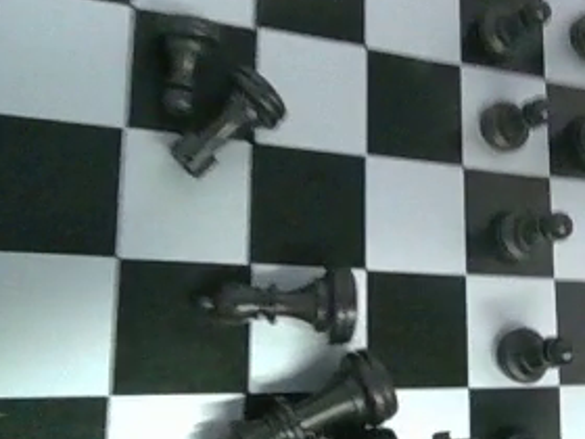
Question: Tell me how far it is between the spot at (429, 216) and the spot at (366, 124). In centimeters, please.
Answer: 3.1 cm

Question: Find the distance between the spot at (343, 44) and the spot at (354, 258). In centimeters, please.
Answer: 6.0 cm

Question: Which lies at a shorter distance from the camera: the spot at (241, 427) or the spot at (343, 44)?
Answer: The spot at (241, 427)

Question: How far does the spot at (354, 258) lie from the point of view of this shot (centimeters)?
Answer: 22.0 cm

Question: Let me know the depth of the spot at (429, 216). In centimeters, please.
Answer: 23.0 cm

